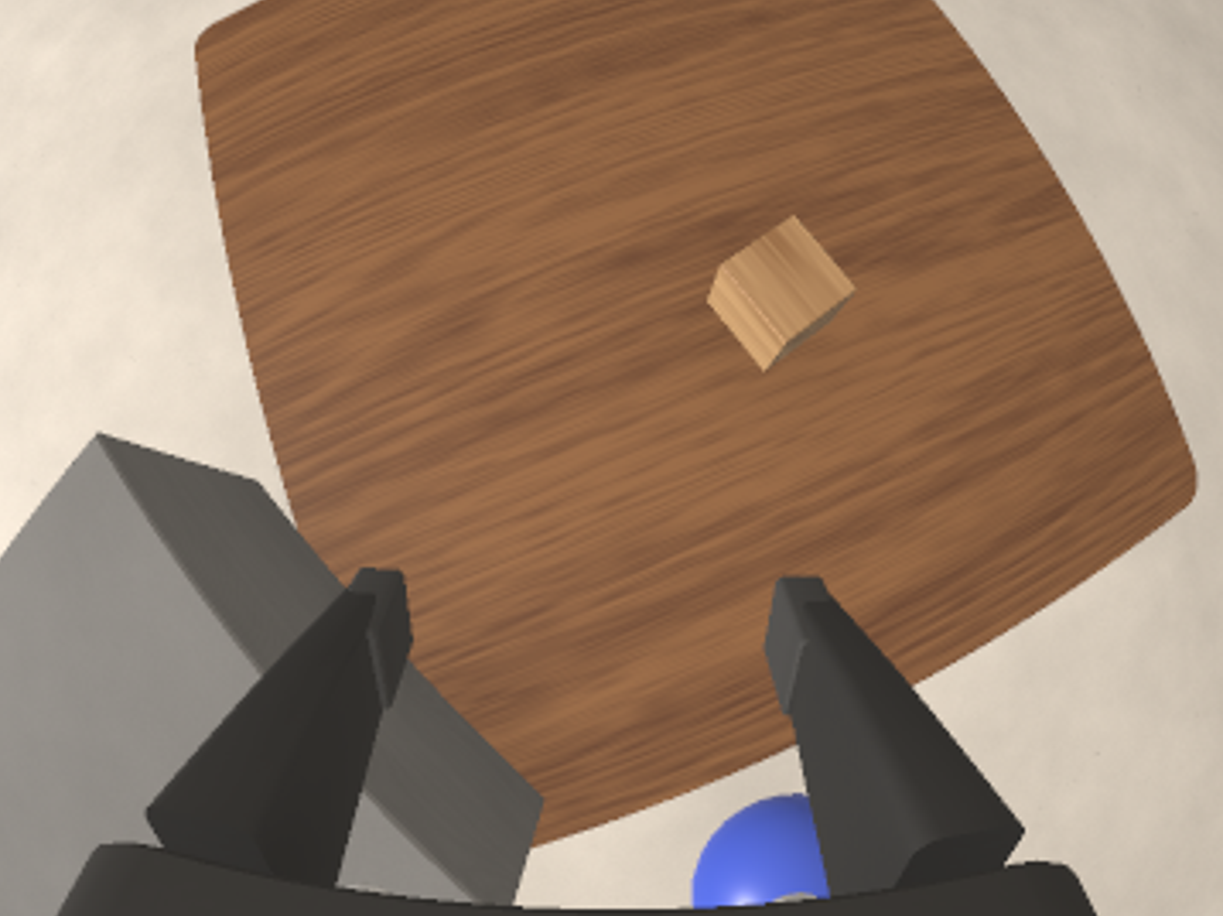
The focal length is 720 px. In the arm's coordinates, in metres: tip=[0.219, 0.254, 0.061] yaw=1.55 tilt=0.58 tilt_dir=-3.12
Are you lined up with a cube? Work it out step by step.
Cube: pixel (780, 292)
Going straight down, the gripper lands at: (599, 592)
Offset right in the image ≈ 0.051 m
Offset up in the image ≈ 0.085 m
Image right, in the arm's axes = (cos(yaw), sin(yaw)) = (cos(1.55), sin(1.55)) = (0.021, 1.000)
Image up, in the arm's axes = (-sin(yaw), cos(yaw)) = (-1.000, 0.021)
Move = offset right × image right + offset up × image up = 0.051 × (0.021, 1.000) + 0.085 × (-1.000, 0.021) = (-0.084, 0.053) m
Goal = tip + move = (0.219, 0.254) + (-0.084, 0.053) = (0.135, 0.307) m
Length of the move = √((-0.084)² + 0.053²) = 0.099 m
Lined up (within 0.02 m)? 0.099 ≥ 0.02, so no
